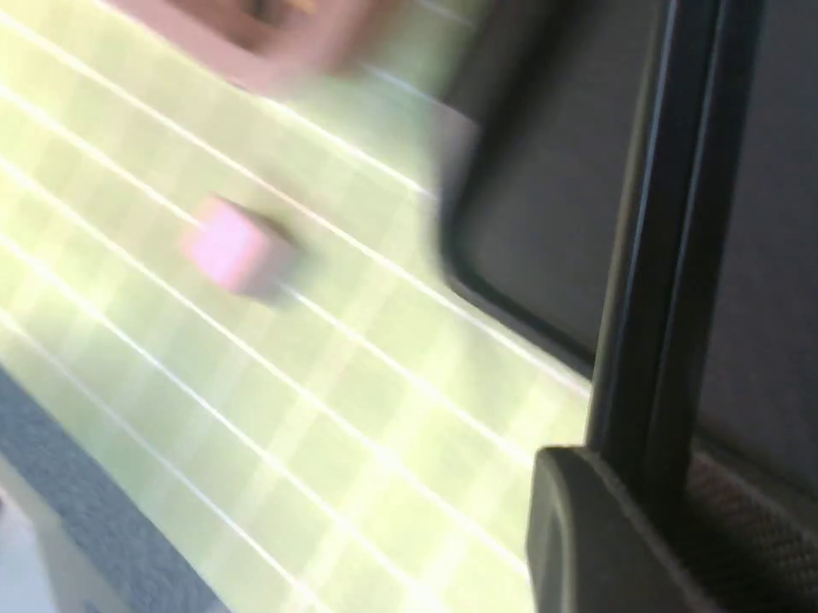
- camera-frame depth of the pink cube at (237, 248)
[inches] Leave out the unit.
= 15.4
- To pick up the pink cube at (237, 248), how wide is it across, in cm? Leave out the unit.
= 4.9
